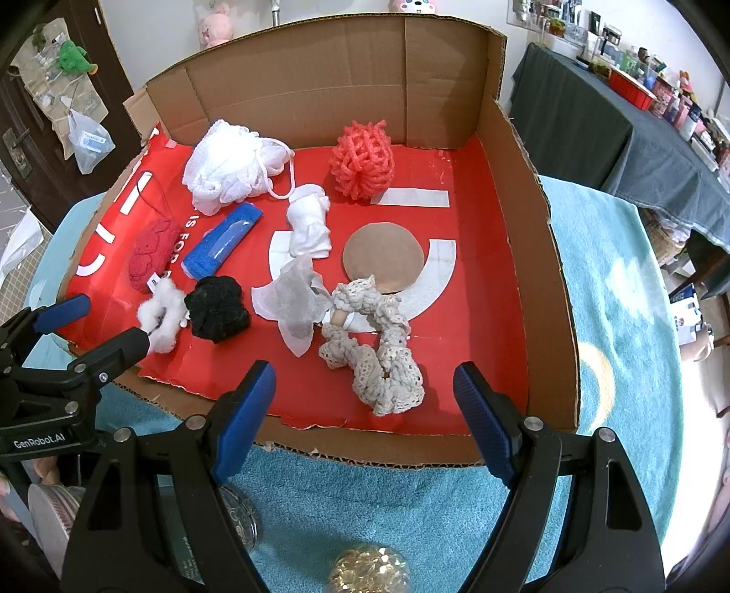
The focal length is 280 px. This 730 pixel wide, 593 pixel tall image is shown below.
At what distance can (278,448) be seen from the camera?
106mm

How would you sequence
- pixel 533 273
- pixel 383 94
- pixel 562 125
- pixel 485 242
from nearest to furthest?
pixel 533 273, pixel 485 242, pixel 383 94, pixel 562 125

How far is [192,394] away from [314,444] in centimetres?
9.0

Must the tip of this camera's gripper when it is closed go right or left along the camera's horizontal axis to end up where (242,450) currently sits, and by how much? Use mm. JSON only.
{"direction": "left", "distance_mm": 39}

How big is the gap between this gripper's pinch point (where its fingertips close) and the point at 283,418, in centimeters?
5.6

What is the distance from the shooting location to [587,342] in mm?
153

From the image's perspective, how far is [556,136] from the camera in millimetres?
569

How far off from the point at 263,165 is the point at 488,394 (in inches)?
8.48

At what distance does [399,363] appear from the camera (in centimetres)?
13.0

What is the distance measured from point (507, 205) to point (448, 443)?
0.148m

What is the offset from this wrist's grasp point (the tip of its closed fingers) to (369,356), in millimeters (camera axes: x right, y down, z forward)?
(2, -5, 2)

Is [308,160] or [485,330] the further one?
[308,160]

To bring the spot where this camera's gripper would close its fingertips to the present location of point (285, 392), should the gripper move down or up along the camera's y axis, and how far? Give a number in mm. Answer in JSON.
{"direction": "down", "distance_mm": 22}

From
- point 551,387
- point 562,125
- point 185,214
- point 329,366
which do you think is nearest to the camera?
point 551,387

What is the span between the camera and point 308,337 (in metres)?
0.158

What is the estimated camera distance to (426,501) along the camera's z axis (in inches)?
4.79

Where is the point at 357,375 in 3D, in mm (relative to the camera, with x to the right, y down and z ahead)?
(-2, 40, 129)

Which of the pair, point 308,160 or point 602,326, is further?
point 308,160

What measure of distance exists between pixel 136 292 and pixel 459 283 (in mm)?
273

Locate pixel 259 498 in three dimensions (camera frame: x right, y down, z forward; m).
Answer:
(-0.061, 0.124, 0.127)

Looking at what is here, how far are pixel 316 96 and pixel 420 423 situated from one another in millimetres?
272

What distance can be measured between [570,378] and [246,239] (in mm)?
228

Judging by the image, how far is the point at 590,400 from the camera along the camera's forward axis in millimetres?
133

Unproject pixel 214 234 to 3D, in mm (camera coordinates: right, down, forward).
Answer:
(-114, -44, 194)

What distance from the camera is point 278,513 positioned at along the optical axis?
12.2 cm

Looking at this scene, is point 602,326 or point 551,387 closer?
point 551,387

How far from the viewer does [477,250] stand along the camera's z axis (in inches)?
7.27
